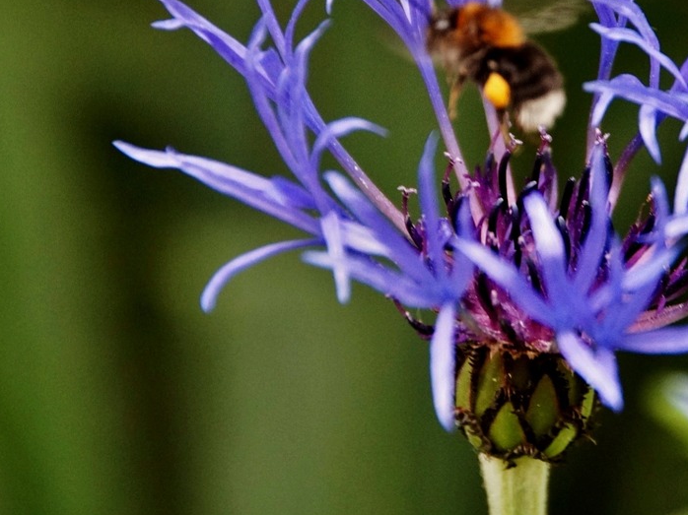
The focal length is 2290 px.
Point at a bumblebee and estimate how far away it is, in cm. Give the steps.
Location: (498, 64)
Opposite edges: (435, 13), (560, 115)
Size in the image = √((560 − 435)² + (115 − 13)²) = 161 px
Real size ≈ 1.5 cm
Depth = focal length × real size ÷ size in the image = 2290 × 1.5 ÷ 161 = 21.3 cm
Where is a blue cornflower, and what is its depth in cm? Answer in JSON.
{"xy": [534, 227], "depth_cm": 16.1}
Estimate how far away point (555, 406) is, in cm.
16.8
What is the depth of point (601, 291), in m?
0.16
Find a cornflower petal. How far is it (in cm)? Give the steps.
Location: (223, 182)
Opposite edges: (114, 142), (311, 223)
Size in the image = √((311 − 114)² + (223 − 142)²) = 213 px
Real size ≈ 1.6 cm
Depth = focal length × real size ÷ size in the image = 2290 × 1.6 ÷ 213 = 17.2 cm
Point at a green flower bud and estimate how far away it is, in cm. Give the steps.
Location: (520, 402)
Opposite edges: (456, 379), (589, 425)
Size in the image = √((589 − 456)² + (425 − 379)²) = 141 px
Real size ≈ 1.0 cm
Depth = focal length × real size ÷ size in the image = 2290 × 1.0 ÷ 141 = 16.2 cm
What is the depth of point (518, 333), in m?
0.17
